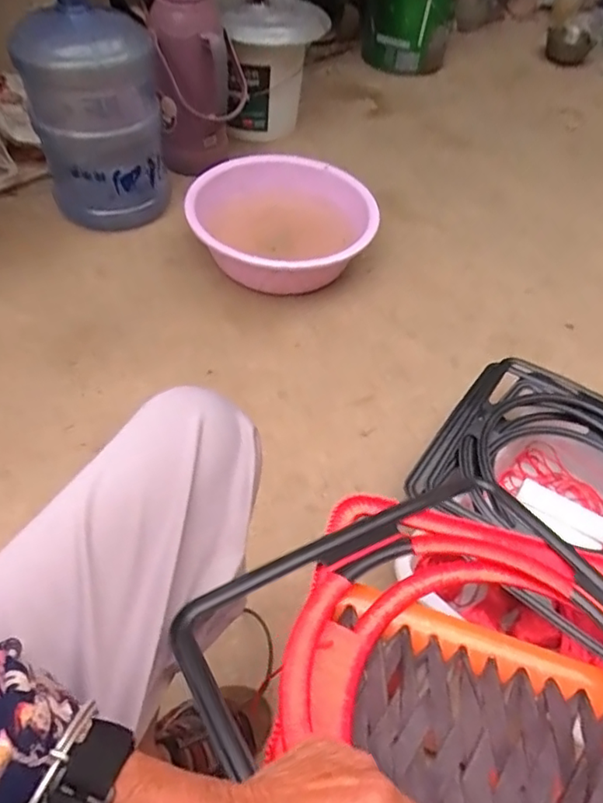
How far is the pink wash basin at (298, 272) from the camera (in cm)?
112.4
